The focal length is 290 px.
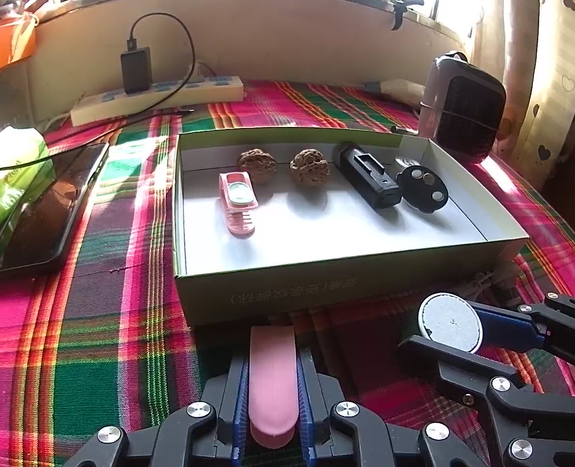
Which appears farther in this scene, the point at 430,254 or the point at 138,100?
the point at 138,100

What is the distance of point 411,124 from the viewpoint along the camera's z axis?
0.424 metres

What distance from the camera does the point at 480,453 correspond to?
89mm

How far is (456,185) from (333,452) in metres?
0.255

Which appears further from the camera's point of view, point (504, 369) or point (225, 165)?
point (225, 165)

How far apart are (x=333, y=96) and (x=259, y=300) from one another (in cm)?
45.2

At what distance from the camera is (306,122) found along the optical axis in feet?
1.098

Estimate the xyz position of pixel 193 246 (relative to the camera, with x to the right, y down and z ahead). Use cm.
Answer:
(-5.4, 0.6, 16.3)

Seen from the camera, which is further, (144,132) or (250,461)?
(144,132)

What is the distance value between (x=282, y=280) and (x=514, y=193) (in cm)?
38.3

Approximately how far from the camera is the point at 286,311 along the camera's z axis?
0.447ft

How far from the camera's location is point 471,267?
0.163 m

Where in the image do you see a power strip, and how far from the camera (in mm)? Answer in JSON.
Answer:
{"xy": [154, 95], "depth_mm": 344}

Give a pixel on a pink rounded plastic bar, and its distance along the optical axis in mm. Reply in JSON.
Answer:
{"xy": [272, 383], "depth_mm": 91}

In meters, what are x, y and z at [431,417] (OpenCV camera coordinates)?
(0.069, 0.082, 0.105)

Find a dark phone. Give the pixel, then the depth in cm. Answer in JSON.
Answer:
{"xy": [42, 221], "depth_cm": 16.0}

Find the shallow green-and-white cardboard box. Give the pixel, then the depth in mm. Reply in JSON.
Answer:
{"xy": [348, 278], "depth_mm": 131}

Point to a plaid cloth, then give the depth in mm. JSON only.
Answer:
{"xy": [90, 359], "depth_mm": 106}

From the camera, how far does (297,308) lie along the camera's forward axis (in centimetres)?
13.7

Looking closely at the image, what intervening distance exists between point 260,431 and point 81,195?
0.200 metres

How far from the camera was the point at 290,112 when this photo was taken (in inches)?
14.44

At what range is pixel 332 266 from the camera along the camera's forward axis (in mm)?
122

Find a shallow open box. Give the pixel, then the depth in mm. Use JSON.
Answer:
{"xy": [319, 283], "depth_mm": 128}
